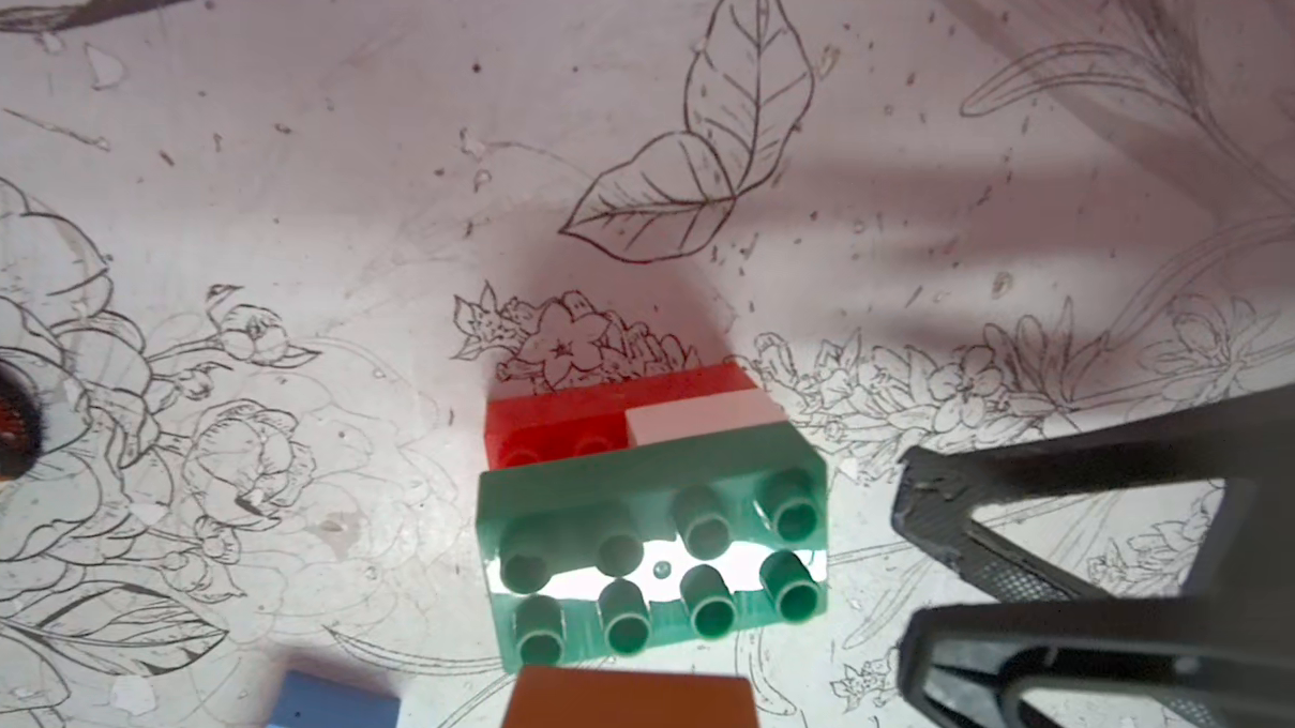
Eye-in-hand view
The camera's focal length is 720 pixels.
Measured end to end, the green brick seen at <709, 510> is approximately 6 cm.
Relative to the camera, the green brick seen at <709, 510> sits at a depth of 12 cm.
